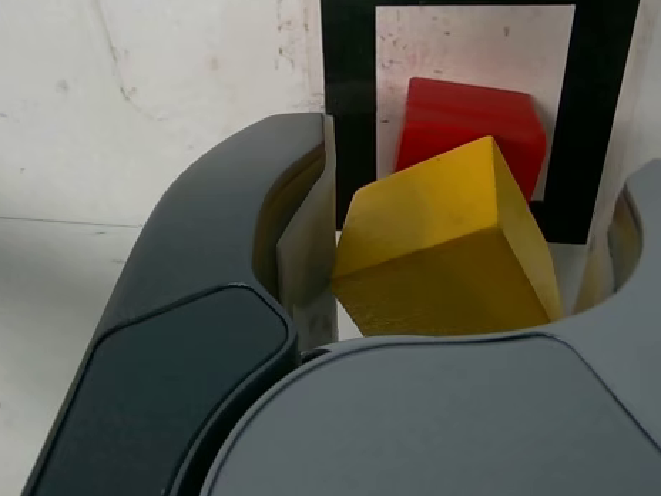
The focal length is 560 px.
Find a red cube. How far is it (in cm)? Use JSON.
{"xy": [472, 126], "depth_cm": 15.9}
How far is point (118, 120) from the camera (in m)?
0.216
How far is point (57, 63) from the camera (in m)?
0.208
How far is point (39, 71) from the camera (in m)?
0.211
